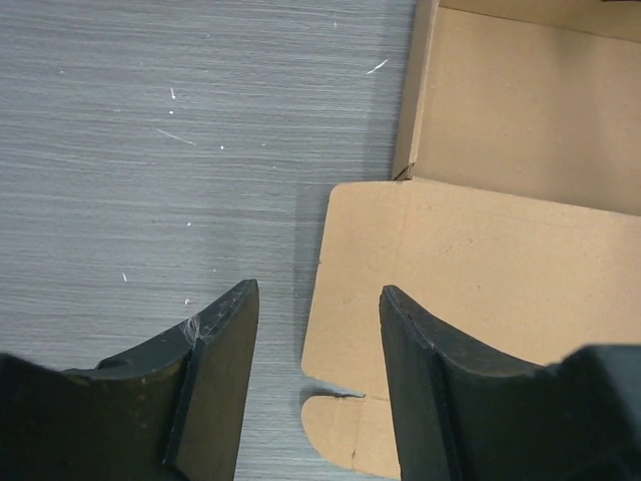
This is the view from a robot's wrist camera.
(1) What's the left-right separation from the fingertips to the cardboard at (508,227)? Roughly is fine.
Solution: Should be 6 in to the right.
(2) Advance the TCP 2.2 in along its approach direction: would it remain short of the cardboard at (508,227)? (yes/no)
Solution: Yes.
